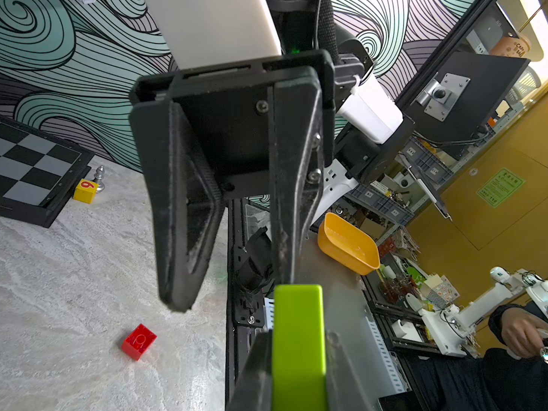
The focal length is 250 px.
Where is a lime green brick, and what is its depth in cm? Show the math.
Pixel: (298, 325)
Opposite edges: (272, 353), (325, 353)
Size in pixels = 325 - 272 = 53 px
True size ≈ 1.6 cm
Depth = focal length × true size / size in pixels = 250 × 1.6 / 53 = 7.5 cm
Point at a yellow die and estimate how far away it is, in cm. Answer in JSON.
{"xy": [86, 188], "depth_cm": 47.9}
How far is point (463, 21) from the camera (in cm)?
62.2
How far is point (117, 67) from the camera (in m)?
0.559
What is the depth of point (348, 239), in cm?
96.4
